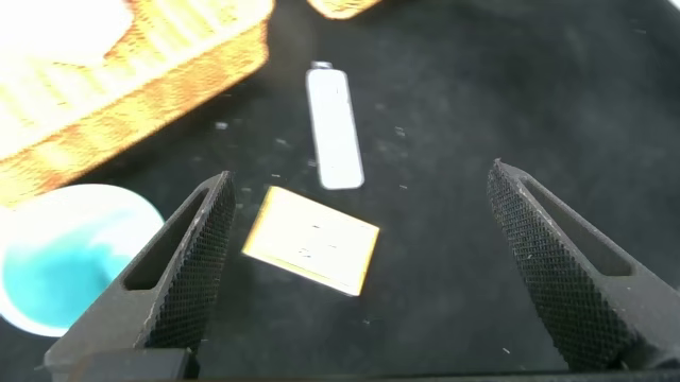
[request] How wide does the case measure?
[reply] 0.044 metres
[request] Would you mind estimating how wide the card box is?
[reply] 0.061 metres
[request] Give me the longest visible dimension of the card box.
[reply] 0.100 metres
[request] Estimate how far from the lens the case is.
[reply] 0.332 metres
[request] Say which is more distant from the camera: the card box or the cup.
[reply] The card box
